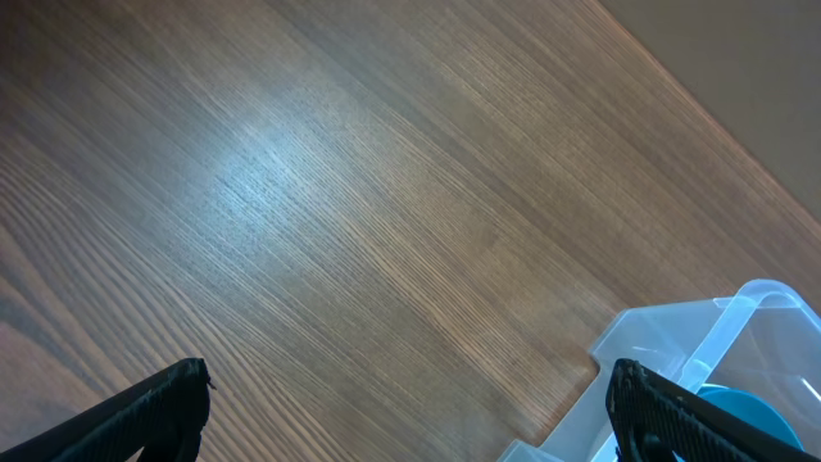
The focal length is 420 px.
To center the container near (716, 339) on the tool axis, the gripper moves 19.1 centimetres to the right and 10.2 centimetres down.
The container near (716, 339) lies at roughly 25.8 centimetres from the camera.
